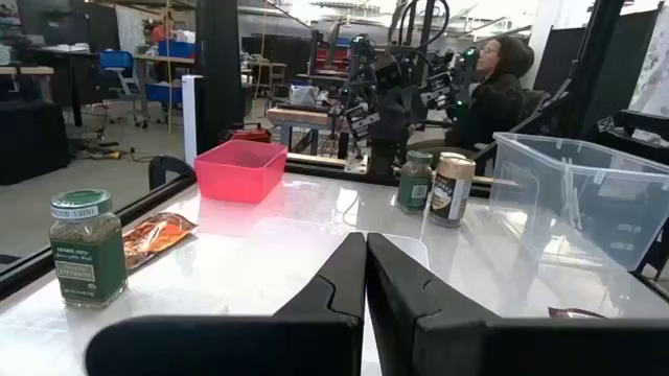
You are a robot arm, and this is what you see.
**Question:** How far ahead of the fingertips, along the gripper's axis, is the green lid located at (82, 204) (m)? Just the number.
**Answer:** 0.17

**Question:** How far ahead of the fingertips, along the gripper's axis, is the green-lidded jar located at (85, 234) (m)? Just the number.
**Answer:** 0.17

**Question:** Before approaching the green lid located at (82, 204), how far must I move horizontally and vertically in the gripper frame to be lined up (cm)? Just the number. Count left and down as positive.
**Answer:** (+23, +5)

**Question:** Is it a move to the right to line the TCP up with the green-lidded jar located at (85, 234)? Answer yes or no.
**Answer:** No.

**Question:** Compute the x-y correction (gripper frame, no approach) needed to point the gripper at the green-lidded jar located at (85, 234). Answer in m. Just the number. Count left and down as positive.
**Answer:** (+0.23, +0.08)

